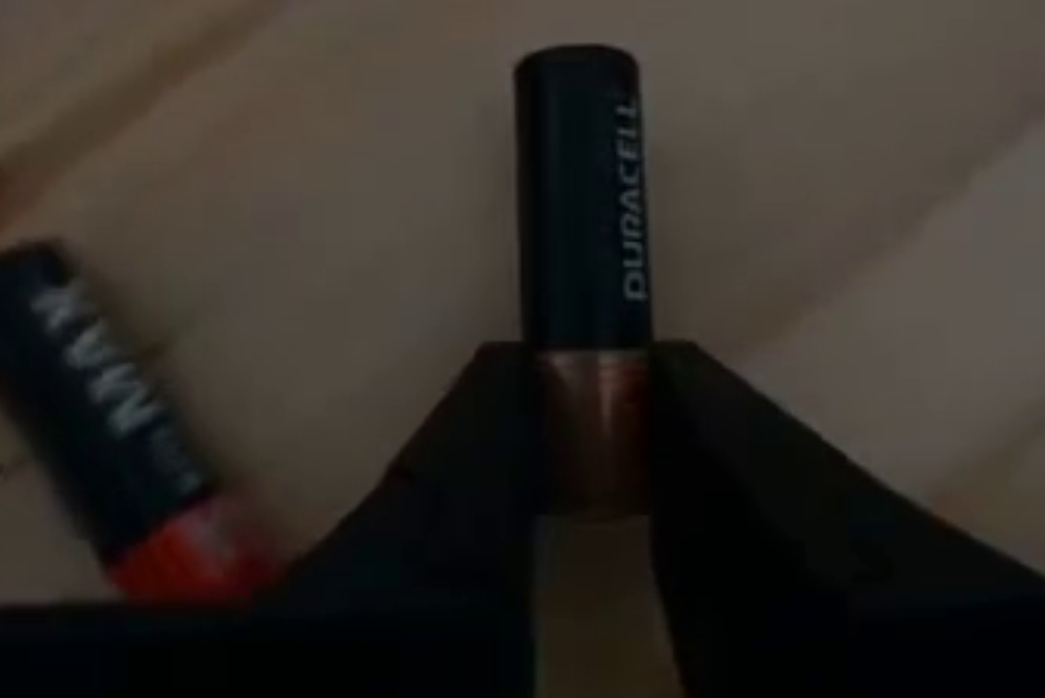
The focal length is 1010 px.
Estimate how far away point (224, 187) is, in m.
0.12
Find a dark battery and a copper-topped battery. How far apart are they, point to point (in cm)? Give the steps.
Dark battery: at (165, 525), depth ≈ 9.8 cm
Copper-topped battery: at (578, 107), depth ≈ 10.4 cm
Offset across the image ≈ 5.8 cm
Depth offset = 10.4 - 9.8 = 0.6 cm
Distance = √(offset across the image² + depth offset²) = √(5.8² + 0.6²) = 5.8 cm
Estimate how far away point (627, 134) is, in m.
0.10
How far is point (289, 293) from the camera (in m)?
0.11
